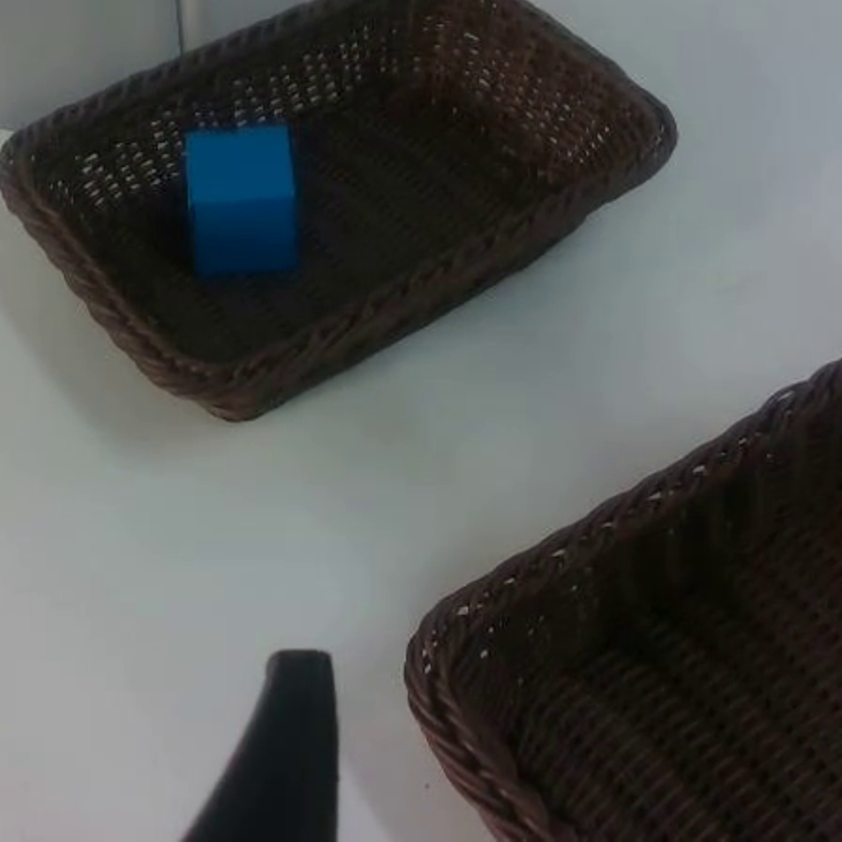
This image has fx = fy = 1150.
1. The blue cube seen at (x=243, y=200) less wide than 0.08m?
yes
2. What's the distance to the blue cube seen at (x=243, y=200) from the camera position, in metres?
0.529m.
